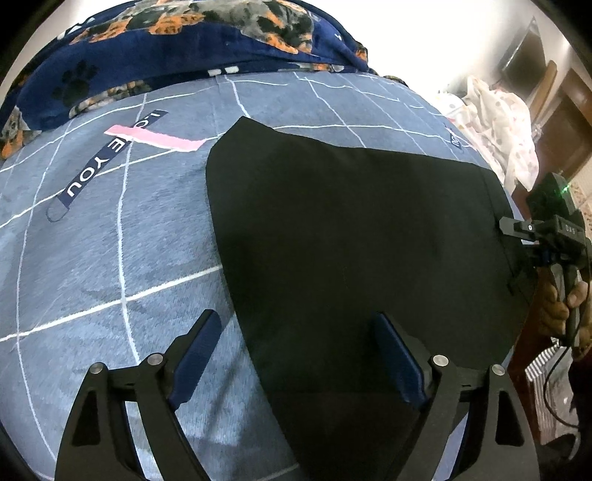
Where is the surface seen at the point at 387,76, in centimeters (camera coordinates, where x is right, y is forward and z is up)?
(29.5, 53.2, 56.3)

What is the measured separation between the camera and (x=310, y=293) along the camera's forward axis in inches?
4.87

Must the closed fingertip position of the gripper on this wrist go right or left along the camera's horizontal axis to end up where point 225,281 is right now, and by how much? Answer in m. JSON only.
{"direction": "left", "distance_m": 0.040}

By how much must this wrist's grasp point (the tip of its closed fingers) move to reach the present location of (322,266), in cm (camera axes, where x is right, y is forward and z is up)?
(1.5, 0.1, 2.5)

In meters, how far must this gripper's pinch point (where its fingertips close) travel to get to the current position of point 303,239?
0.041

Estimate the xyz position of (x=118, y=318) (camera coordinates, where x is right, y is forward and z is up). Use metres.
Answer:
(-0.104, 0.099, -0.040)

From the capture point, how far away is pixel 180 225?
0.136 metres

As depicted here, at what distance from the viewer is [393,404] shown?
0.326 ft

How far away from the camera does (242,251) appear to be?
130 mm

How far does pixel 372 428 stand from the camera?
0.300 ft

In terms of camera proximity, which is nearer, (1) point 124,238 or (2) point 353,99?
(1) point 124,238

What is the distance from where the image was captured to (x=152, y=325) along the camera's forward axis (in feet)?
0.341

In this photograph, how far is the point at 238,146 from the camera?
154mm

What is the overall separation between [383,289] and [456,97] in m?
1.012

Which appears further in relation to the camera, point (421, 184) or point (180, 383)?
point (421, 184)

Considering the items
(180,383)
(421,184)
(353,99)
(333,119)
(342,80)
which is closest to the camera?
(180,383)

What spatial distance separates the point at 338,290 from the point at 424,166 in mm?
155

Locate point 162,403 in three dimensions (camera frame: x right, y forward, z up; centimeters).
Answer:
(-4.0, 4.8, -4.6)

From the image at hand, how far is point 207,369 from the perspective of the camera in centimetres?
10.2

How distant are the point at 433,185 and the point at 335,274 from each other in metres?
0.135

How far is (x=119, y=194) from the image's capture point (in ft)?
0.437

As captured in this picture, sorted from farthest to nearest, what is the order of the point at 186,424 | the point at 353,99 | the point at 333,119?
the point at 353,99 > the point at 333,119 > the point at 186,424

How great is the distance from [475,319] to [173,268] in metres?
0.220

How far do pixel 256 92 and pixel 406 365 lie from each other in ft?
1.011

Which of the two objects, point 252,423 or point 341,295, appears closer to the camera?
point 252,423

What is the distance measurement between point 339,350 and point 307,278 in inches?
1.76

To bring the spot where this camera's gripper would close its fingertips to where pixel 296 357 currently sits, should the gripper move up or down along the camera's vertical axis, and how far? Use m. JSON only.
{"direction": "down", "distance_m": 0.021}
